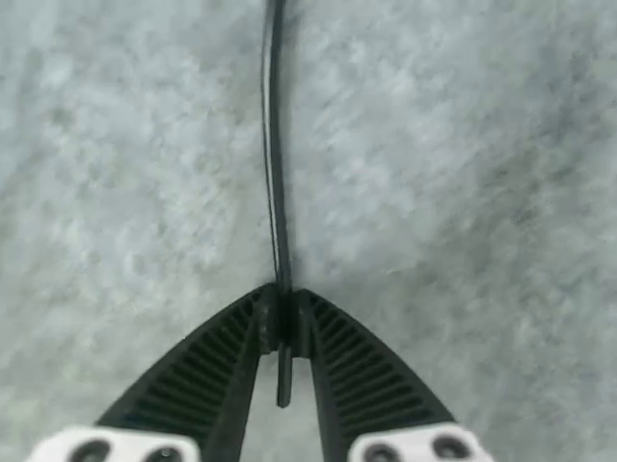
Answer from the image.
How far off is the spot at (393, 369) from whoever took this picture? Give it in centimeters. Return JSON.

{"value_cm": 9.4}

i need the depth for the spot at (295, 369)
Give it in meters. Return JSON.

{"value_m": 0.128}

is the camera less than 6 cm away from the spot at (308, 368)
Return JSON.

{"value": false}

